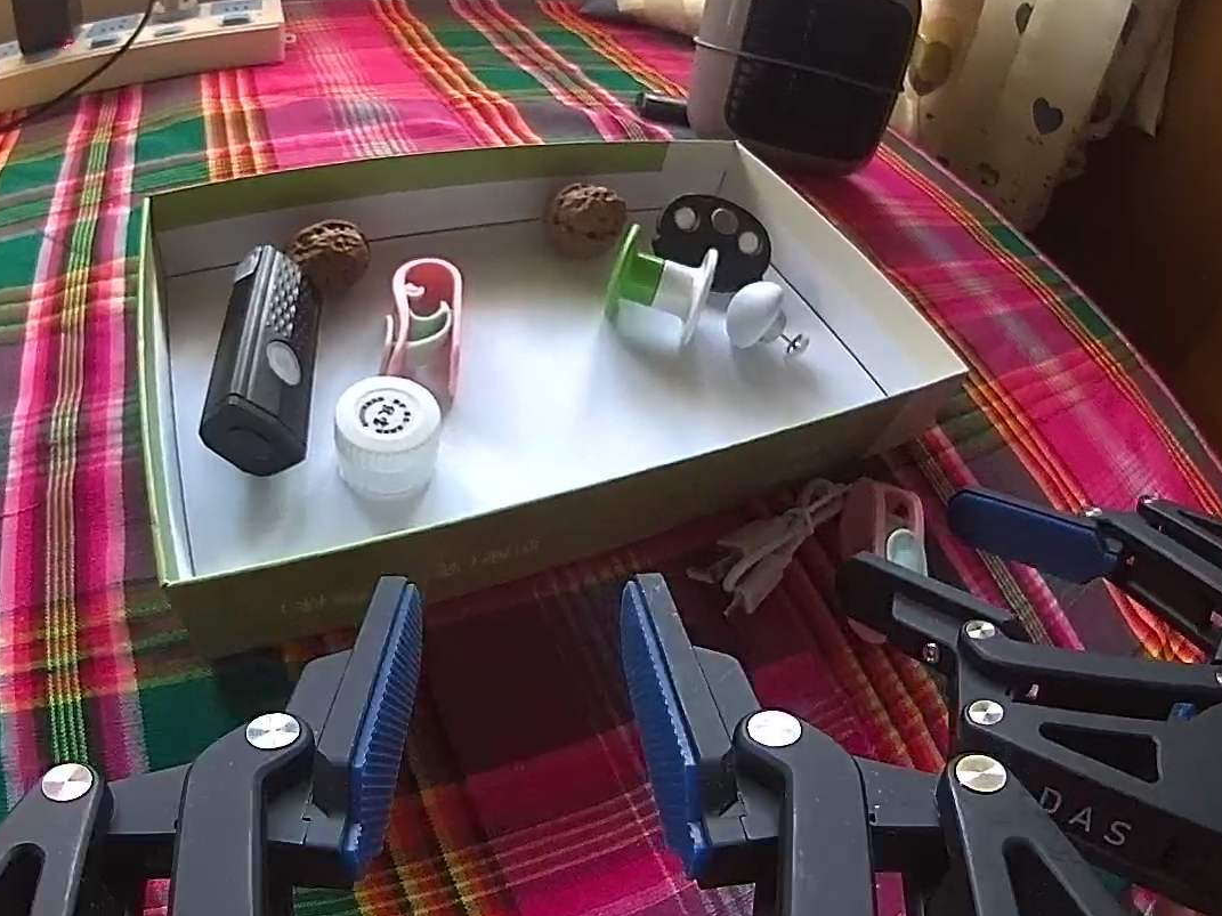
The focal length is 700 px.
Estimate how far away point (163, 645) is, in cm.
14.4
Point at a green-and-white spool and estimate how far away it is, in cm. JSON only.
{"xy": [656, 298], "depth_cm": 22.4}
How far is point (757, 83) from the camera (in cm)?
31.1
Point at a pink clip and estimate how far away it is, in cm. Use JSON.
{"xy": [428, 326], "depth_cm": 20.6}
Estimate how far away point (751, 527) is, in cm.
18.2
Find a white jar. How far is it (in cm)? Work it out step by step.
Location: (388, 435)
Opposite edges: (387, 377), (387, 501)
Size in the image = 501 − 377 = 124 px
Real size ≈ 3.2 cm
Distance from the camera = focal length × real size ÷ size in the image = 700 × 3.2 ÷ 124 = 18.1 cm
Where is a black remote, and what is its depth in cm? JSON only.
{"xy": [262, 372], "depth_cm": 16.7}
